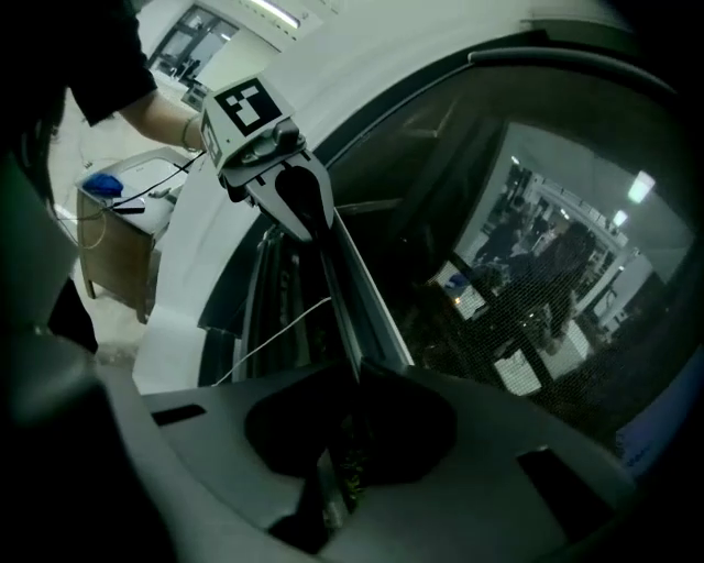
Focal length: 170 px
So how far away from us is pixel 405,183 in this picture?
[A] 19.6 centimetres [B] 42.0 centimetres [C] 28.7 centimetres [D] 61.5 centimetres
B
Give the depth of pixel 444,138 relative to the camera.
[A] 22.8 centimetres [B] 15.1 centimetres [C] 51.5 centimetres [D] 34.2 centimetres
D
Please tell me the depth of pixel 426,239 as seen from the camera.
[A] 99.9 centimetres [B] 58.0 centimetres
B
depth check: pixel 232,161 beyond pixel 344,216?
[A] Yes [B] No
B
